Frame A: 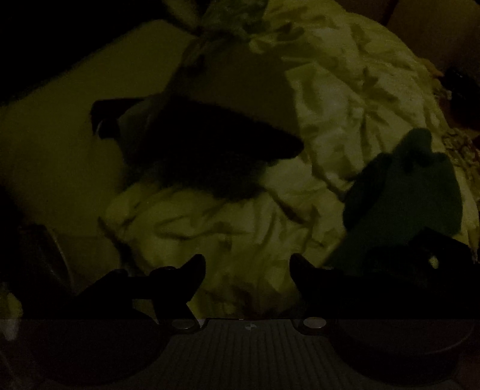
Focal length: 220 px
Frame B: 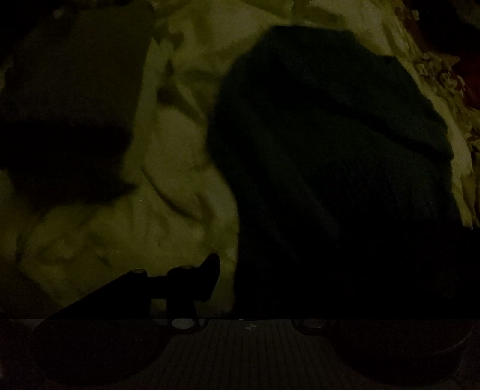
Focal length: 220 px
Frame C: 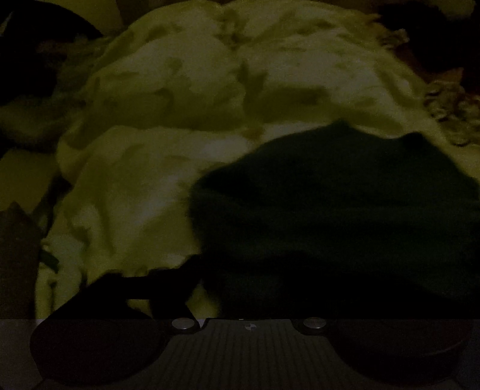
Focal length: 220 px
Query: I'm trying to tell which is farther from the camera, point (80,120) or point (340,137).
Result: Point (80,120)
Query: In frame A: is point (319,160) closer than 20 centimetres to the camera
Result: No
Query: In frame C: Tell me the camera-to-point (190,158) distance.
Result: Approximately 19.3 centimetres
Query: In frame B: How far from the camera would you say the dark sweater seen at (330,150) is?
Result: Approximately 23.8 centimetres
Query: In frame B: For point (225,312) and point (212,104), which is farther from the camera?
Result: Point (212,104)
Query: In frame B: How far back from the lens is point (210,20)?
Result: Approximately 23.2 centimetres
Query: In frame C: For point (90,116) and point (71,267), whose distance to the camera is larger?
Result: Point (90,116)
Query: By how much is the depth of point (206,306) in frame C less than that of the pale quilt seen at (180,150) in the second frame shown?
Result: 8.8 centimetres
